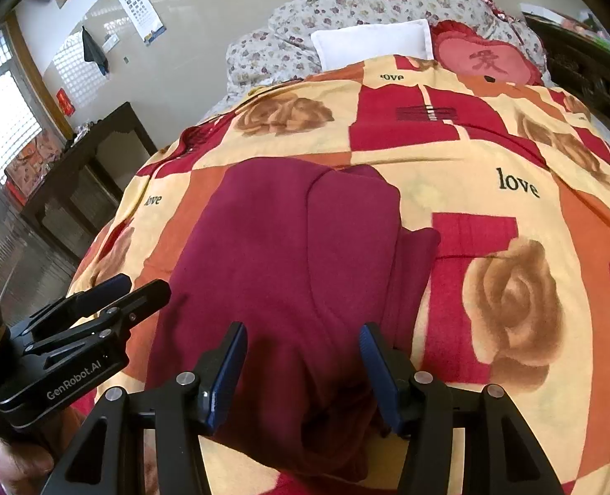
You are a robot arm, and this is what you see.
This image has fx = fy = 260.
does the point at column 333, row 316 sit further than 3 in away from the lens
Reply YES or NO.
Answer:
YES
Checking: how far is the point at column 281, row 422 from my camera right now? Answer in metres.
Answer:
0.101
